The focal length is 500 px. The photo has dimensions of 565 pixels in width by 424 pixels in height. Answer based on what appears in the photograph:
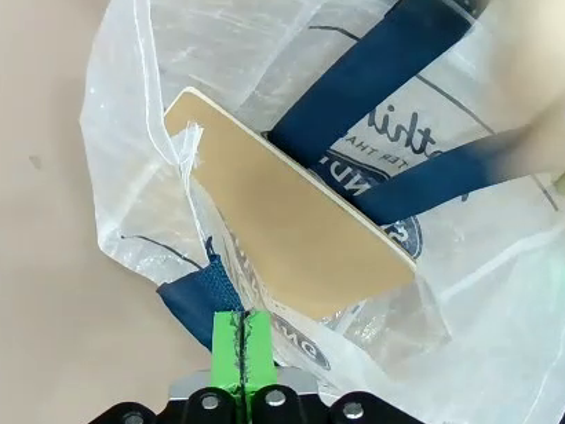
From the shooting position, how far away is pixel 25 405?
0.377 metres

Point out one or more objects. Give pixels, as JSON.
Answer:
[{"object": "dark blue strap", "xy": [207, 281]}, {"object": "flat tan pack", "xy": [295, 222]}]

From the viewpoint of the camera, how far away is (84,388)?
1.296 ft

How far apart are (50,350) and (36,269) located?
0.072 meters

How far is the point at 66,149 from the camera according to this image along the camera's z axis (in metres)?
0.381

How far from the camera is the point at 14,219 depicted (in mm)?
369

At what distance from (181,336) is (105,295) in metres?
0.076

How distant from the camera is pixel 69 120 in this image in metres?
0.381

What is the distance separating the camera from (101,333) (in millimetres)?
398

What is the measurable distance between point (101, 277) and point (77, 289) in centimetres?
2.3

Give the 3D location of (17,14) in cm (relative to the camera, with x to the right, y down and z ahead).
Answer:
(-22.1, -17.0, 35.8)

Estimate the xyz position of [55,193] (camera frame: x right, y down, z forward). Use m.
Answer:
(-0.185, -0.015, 0.380)

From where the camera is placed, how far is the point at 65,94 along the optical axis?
378mm

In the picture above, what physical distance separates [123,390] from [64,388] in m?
0.053

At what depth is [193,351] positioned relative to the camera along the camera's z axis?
0.426m
